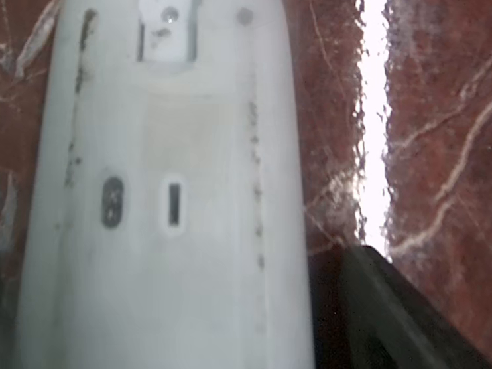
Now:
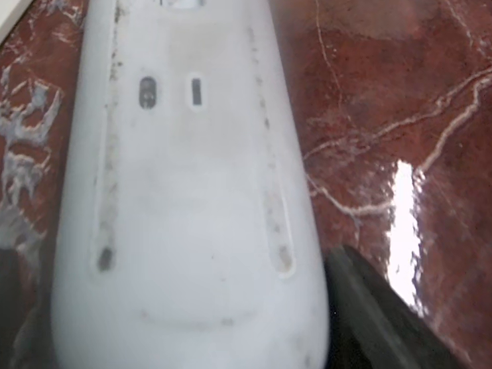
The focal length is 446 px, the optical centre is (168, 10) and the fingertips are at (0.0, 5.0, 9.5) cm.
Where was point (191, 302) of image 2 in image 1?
out of view
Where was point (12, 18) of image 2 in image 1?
out of view
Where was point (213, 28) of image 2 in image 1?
[202, 102]
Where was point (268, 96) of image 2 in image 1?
[269, 212]
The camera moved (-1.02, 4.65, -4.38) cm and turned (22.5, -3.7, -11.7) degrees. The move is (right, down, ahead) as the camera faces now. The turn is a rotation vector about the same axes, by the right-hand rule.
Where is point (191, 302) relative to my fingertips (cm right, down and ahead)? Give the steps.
Same point in image 1: out of view, so can't triangulate
Depth by eye ≈ 7.6 cm
Right of the camera ≈ 0.4 cm
Down from the camera ≈ 4.6 cm
Offset = (right, down, depth) - fingertips = (0.4, 4.6, 7.6) - (0.0, 5.0, 9.5) = (0.4, -0.4, -1.9) cm
Between the fingers? maybe
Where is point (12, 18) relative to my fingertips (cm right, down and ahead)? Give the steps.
Same point in image 1: out of view, so can't triangulate
Depth by eye ≈ 14.2 cm
Right of the camera = (x - centre x) × depth / focal length = (12 - 168) × 14.2 / 446 = -5.0 cm
Down from the camera = (y - centre y) × depth / focal length = (18 - 10) × 14.2 / 446 = 0.3 cm
Offset = (right, down, depth) - fingertips = (-5.0, 0.3, 14.2) - (0.0, 5.0, 9.5) = (-5.0, -4.7, 4.7) cm
Between the fingers? no
